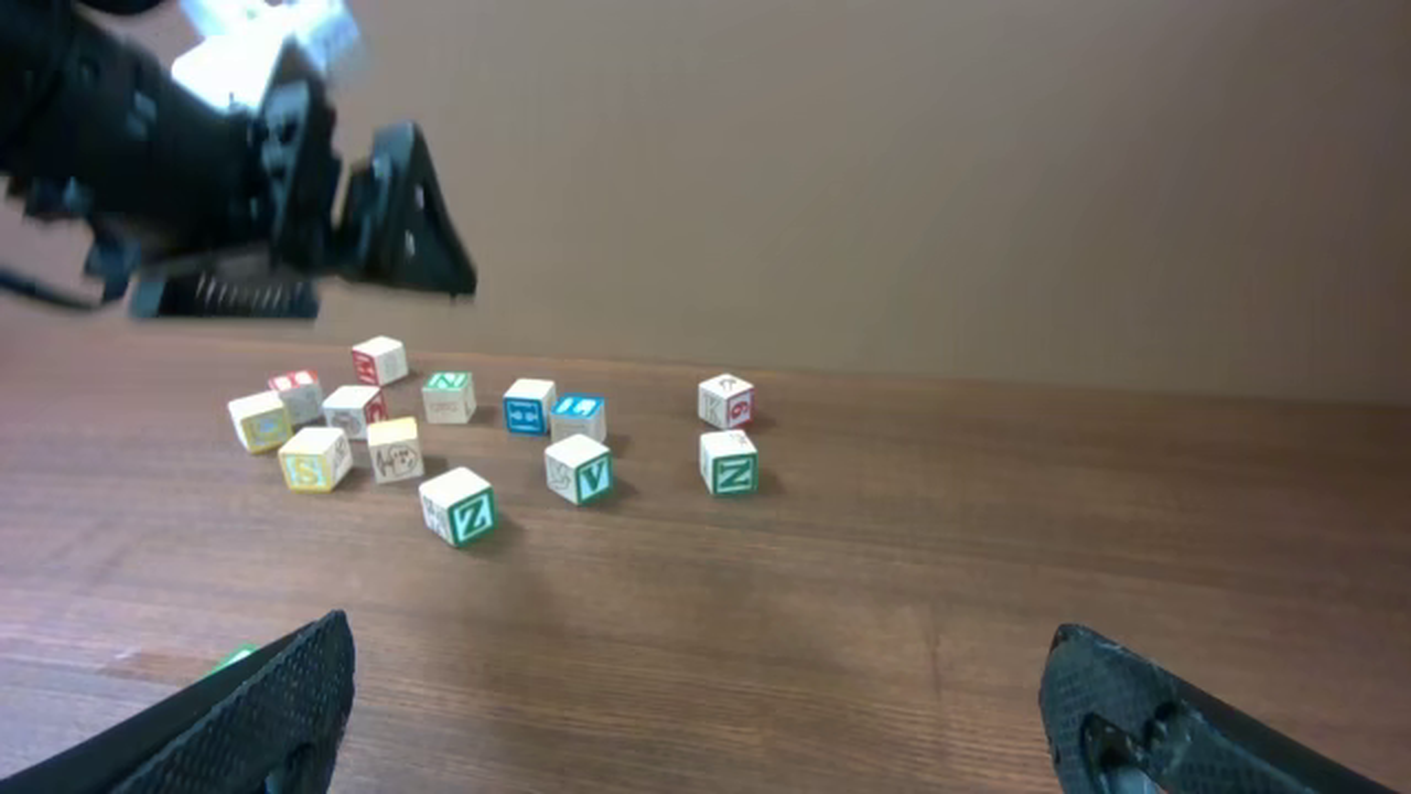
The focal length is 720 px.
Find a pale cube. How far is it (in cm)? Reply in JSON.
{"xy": [457, 495], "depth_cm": 40.5}
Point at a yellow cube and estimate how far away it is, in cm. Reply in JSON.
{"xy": [316, 455], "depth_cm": 45.0}
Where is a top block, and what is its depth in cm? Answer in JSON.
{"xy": [380, 356], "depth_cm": 59.3}
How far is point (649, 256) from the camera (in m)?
0.609
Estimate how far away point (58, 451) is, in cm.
50.4
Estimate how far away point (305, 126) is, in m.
0.247
